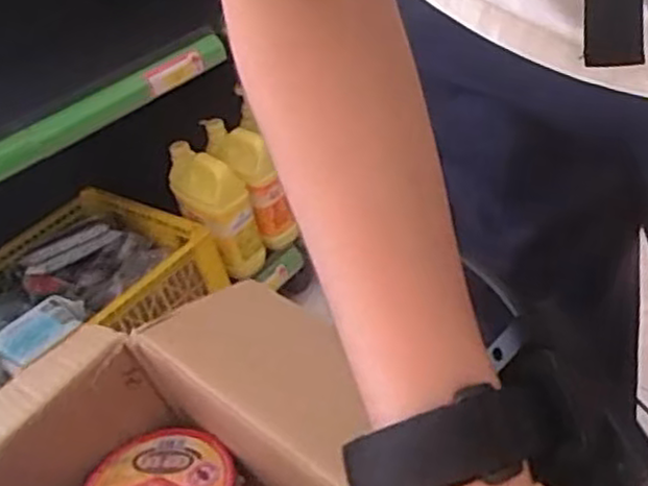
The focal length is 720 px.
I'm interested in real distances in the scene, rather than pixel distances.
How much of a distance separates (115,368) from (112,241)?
71.4 cm

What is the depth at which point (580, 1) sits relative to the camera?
354 millimetres

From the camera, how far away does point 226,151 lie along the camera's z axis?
1201mm

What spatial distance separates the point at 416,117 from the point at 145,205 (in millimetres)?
1024

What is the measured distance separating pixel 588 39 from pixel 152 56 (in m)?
0.827

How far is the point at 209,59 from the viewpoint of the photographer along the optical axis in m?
1.078

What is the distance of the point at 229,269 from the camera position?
3.888 feet

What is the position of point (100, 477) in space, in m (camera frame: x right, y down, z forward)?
(-0.141, 0.146, 0.535)

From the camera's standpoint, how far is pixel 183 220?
1195 millimetres

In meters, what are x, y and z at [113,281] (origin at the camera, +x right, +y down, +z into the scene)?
(-0.303, 0.045, 1.150)

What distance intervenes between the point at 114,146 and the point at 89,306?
0.316 meters

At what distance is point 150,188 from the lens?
4.193 feet

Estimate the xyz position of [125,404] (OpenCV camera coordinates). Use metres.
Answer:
(-0.131, 0.104, 0.548)

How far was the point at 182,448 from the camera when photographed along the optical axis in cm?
54.7

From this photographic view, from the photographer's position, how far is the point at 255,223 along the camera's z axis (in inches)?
47.88

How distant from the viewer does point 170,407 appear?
1.844ft
